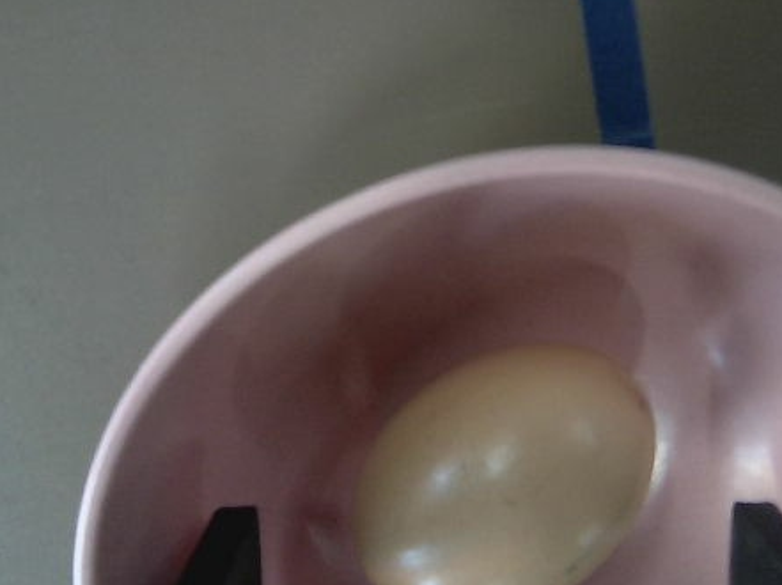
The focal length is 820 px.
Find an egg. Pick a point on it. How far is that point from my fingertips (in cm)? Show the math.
Where the fingertips would meet: pixel (490, 529), depth ~ 16.0 cm
Egg: pixel (506, 481), depth ~ 13.6 cm
Ahead = object depth - fingertip depth = 13.6 - 16.0 = -2.4 cm
Right of the fingertips ~ 0.1 cm
Down from the fingertips ~ -1.7 cm
Straight-line distance = sqrt(ahead**2 + right**2 + down**2) = sqrt((-2.4)**2 + 0.1**2 + (-1.7)**2) = 2.9 cm
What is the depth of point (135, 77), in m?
0.15
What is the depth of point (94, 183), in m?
0.16
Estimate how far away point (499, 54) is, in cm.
15.3
